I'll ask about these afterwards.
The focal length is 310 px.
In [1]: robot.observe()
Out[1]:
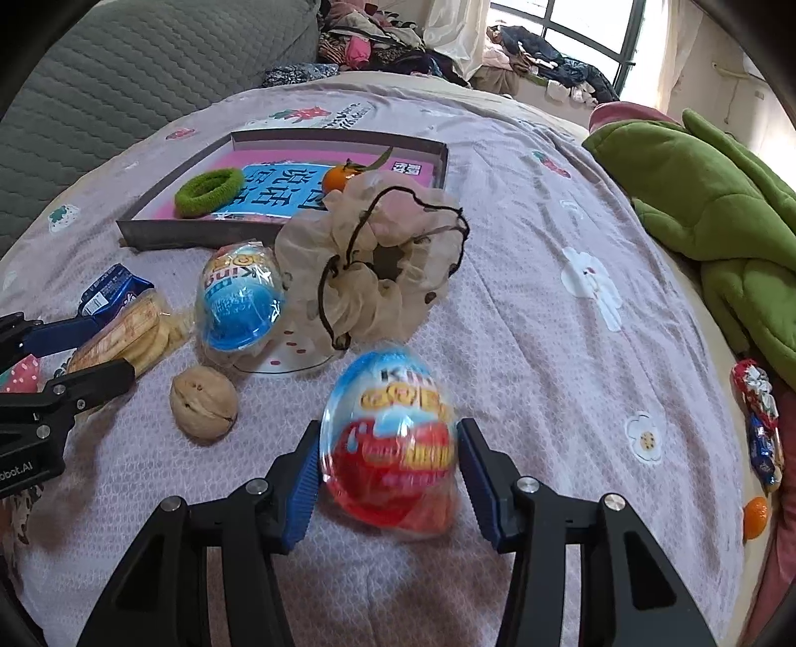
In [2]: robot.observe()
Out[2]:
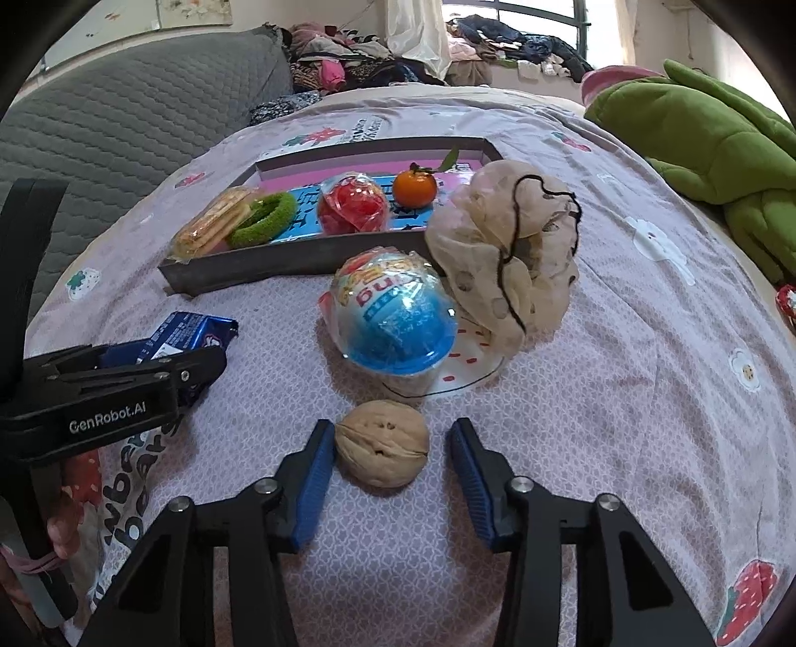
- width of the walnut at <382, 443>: 3.3 centimeters.
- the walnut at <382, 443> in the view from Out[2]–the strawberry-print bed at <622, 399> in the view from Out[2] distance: 11.7 centimeters.
